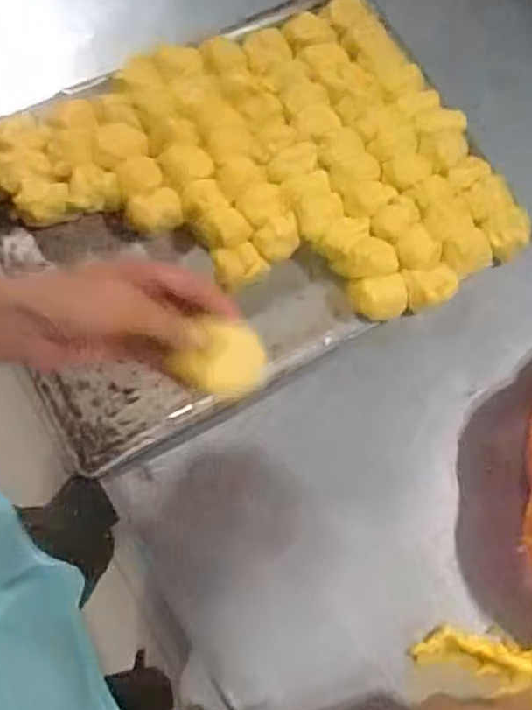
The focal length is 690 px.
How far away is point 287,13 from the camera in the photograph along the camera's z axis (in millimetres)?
670

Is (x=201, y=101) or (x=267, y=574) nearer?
(x=267, y=574)

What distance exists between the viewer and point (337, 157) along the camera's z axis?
596 mm

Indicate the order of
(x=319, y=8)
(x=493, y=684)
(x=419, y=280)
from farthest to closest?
(x=319, y=8) > (x=419, y=280) > (x=493, y=684)

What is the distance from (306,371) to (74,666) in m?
0.28

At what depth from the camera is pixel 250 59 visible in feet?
2.06

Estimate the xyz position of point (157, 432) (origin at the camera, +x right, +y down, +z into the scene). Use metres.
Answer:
(-0.087, 0.062, 0.563)

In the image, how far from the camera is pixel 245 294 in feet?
1.94

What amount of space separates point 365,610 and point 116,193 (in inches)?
15.63

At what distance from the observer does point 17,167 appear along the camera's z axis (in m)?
0.58

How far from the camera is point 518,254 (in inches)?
24.48

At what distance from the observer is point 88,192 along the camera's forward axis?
0.58m

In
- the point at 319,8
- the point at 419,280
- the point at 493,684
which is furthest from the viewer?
the point at 319,8

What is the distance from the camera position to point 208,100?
0.61 metres

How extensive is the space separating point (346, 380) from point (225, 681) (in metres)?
0.25

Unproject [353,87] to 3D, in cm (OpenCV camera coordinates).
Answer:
(8.1, -24.5, 62.2)

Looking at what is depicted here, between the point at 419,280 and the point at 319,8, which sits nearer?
the point at 419,280

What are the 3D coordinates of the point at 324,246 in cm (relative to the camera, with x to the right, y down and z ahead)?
(5.0, -9.3, 58.3)

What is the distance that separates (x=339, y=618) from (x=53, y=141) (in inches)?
18.04

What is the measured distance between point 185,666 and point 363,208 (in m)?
0.39

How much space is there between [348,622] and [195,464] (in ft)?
0.56

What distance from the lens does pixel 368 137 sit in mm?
604
